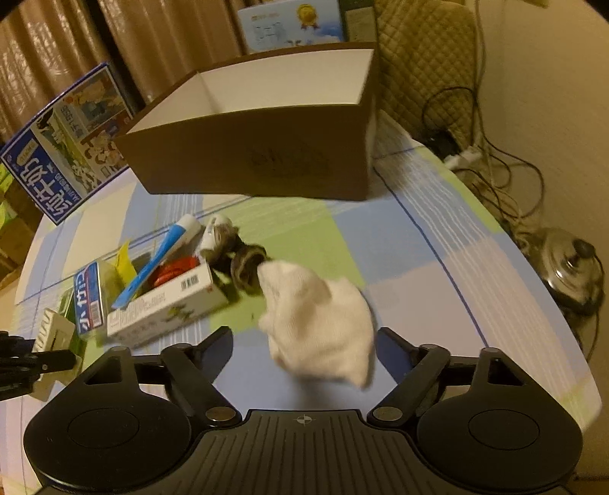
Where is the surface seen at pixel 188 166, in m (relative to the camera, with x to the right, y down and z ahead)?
(-0.147, -0.122, 0.325)

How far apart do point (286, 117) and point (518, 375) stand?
0.250 metres

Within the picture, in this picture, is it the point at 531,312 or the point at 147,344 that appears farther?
the point at 147,344

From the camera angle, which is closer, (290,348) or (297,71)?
(290,348)

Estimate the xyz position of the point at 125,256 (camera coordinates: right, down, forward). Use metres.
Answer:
(-0.212, -0.008, 0.290)

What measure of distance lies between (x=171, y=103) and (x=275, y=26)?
0.876 feet

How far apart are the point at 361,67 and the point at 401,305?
37.1 centimetres

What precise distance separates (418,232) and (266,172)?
0.572 feet

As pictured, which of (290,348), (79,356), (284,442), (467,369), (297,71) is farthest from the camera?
(297,71)

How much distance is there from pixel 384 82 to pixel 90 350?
806 millimetres

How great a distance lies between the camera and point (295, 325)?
0.182 metres

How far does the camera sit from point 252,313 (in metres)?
0.251

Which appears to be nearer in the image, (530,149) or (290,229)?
(290,229)

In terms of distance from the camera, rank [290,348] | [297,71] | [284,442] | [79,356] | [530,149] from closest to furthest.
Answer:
1. [284,442]
2. [290,348]
3. [79,356]
4. [297,71]
5. [530,149]

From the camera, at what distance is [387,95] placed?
2.088 ft

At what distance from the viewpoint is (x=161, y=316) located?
233mm

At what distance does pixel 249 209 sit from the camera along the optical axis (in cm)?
33.3

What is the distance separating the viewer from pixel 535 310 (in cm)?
19.2

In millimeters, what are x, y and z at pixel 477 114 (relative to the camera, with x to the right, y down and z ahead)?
(541, -464, 679)

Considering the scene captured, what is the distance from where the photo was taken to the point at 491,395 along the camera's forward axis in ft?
0.182

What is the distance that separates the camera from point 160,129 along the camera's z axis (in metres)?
0.275

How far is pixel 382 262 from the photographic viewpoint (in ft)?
0.839

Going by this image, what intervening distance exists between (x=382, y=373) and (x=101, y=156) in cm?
58.4
